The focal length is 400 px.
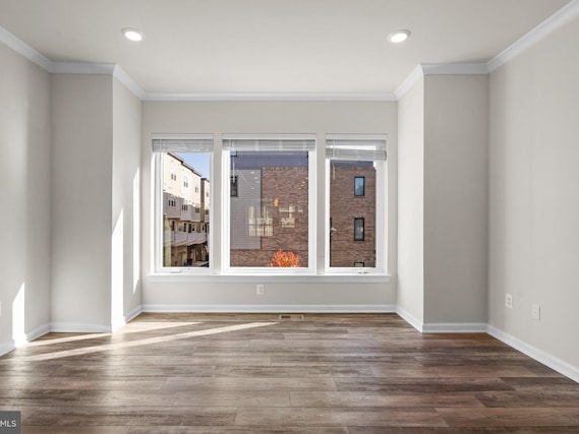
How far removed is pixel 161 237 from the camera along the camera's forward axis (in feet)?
15.8

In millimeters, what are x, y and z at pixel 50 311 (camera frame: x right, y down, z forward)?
(-2375, 939, 3846)

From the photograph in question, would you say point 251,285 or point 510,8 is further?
point 251,285

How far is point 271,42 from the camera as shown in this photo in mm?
3329

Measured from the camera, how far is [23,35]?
319 cm

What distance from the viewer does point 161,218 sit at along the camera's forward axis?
15.8ft

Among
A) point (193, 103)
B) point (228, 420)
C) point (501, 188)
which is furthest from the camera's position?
point (193, 103)

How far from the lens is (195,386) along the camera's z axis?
8.58ft

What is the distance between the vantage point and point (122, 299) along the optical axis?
162 inches

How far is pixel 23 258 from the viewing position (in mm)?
3430

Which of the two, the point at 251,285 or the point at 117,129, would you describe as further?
the point at 251,285

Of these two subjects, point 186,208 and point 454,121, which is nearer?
point 454,121

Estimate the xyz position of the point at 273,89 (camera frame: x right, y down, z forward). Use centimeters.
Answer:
(-19, -145, 452)

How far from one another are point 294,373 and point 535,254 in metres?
2.17

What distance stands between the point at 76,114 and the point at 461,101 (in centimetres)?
380

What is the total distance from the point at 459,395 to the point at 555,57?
8.51 feet

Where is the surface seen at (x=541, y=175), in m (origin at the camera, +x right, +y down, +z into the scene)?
(2.00, -0.33, 3.22)

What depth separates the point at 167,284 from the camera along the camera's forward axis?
4658 mm

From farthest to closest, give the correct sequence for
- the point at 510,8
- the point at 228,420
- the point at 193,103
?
the point at 193,103
the point at 510,8
the point at 228,420

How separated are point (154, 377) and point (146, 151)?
2.82m

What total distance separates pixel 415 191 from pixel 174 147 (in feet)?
9.25

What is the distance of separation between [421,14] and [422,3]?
16 centimetres

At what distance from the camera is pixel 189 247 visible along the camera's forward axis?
4865mm
